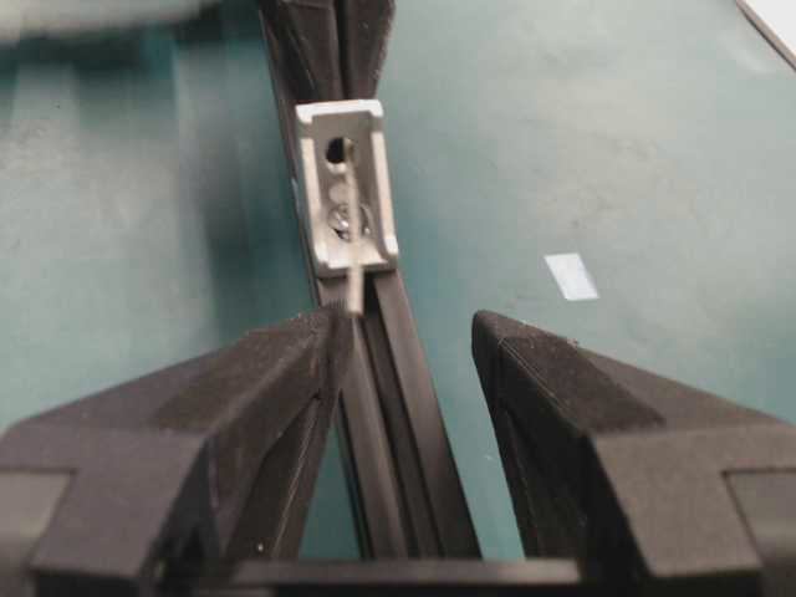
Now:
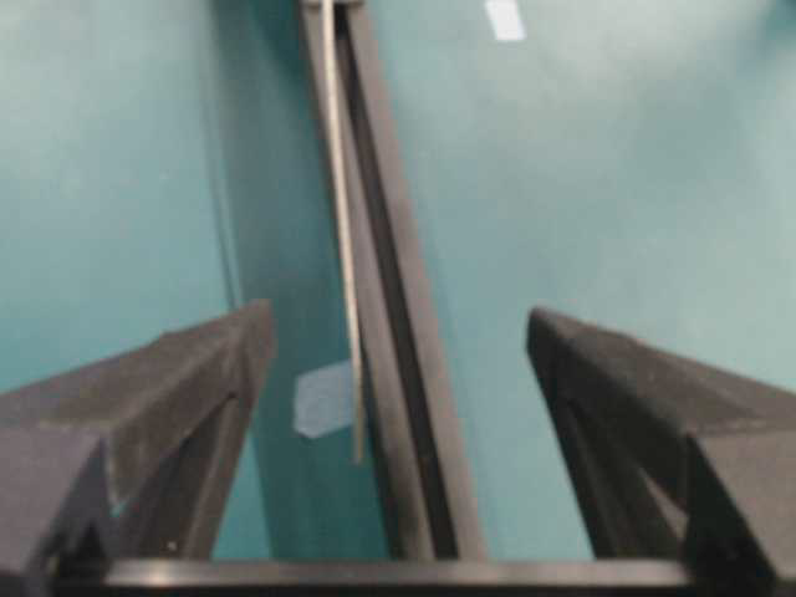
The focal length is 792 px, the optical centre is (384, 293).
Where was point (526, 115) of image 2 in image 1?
hidden
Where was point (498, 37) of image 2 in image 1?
[567, 297]
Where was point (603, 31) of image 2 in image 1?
[693, 281]
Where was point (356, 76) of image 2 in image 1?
[392, 364]
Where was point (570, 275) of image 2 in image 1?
out of view
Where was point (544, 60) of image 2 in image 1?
[627, 321]
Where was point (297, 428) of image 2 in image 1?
out of view
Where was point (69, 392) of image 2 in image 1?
on the gripper
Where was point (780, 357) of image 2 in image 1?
out of view
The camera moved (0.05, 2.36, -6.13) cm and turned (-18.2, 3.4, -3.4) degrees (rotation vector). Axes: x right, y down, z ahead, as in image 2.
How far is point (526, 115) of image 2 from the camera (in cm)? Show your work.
Match in image 1: hidden, so can't triangulate
Estimated depth ≈ 27.5 cm
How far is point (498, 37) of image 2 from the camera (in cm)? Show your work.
Match in image 1: (567, 297)
Lens distortion: small
With the camera's turn undone = (567, 297) rotated by (18.2, -3.4, 3.4) degrees = (532, 49)
Parallax in x = 532 − 498 = 34 px
Pixels from centre = 532 − 384 = 148 px
Depth = (focal length × move right − pixels from centre × move ahead) ÷ parallax = (792 × 0.05 − 148 × (-6.13)) ÷ 34 = (39.6 − (-907.24)) ÷ 34 = 946.84 ÷ 34 = 27.8 cm
